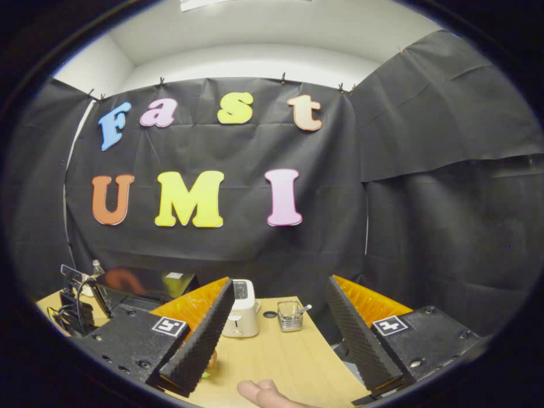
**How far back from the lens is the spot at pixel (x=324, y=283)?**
Approx. 88.6 cm

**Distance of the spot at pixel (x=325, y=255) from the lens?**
Approx. 90.1 cm

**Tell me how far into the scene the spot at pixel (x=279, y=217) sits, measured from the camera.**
Approx. 88.8 cm

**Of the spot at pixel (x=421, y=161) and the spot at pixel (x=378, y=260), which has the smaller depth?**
The spot at pixel (x=421, y=161)

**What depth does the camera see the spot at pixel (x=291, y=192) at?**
Approx. 90.3 cm

